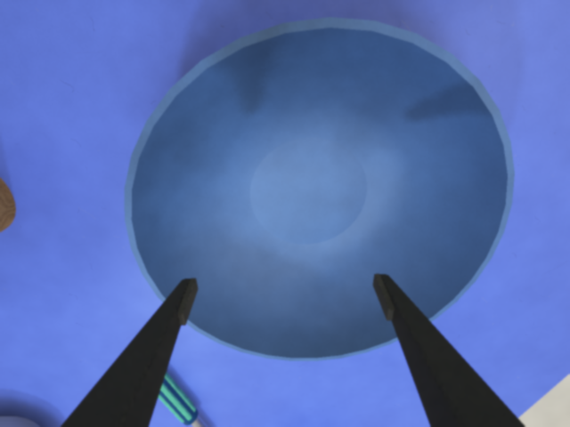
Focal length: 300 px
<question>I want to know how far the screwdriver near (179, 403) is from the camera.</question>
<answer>26.8 centimeters</answer>
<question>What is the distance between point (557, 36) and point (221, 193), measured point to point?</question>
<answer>19.7 centimeters</answer>
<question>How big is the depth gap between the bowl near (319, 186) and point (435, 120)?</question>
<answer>4.1 centimeters</answer>
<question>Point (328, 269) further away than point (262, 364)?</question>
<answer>No</answer>
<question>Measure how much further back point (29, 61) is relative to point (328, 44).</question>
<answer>3.4 centimeters</answer>
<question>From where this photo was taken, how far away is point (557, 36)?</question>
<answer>15.5 centimeters</answer>
